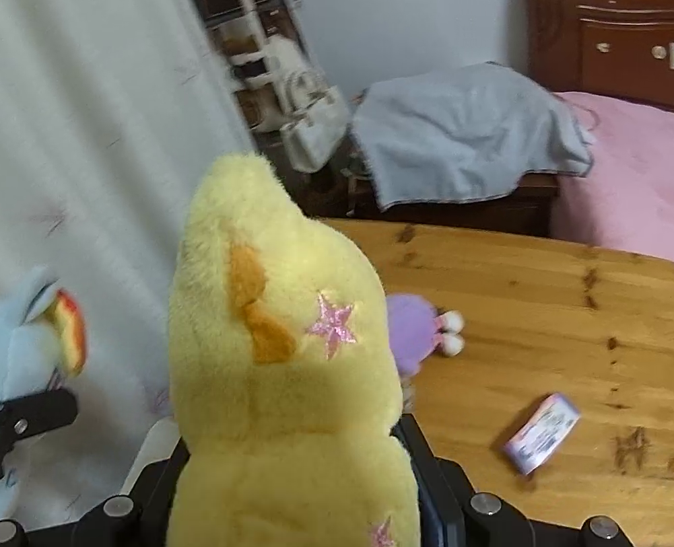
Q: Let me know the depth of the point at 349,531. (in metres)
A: 0.062 metres.
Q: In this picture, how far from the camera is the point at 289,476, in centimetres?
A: 6.7 centimetres.
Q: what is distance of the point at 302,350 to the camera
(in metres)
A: 0.076 metres.
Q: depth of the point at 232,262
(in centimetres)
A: 7.8 centimetres.
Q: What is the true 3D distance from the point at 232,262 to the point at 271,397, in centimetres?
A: 2.7 centimetres.
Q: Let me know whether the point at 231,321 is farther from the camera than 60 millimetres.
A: Yes.
